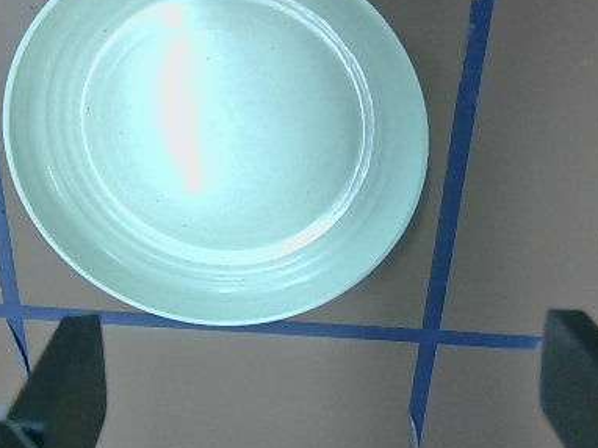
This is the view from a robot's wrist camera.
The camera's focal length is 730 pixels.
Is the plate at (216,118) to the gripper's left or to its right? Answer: Left
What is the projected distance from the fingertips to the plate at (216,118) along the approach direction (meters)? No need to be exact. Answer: Around 0.20 m
